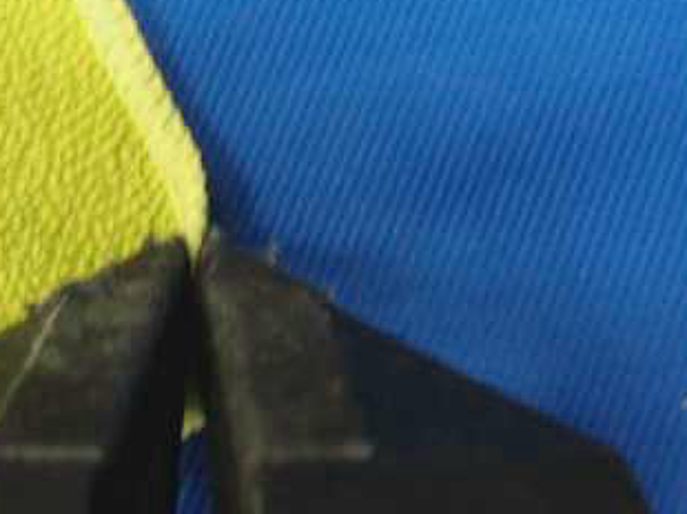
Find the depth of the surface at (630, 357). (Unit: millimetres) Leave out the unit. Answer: 170
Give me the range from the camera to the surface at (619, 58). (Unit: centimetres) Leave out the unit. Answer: 17.4
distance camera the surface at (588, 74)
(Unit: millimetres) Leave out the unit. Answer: 173
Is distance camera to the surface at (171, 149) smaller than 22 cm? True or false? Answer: True.
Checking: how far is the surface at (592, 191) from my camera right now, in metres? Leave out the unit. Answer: 0.172
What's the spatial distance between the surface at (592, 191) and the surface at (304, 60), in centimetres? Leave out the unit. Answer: 3.7
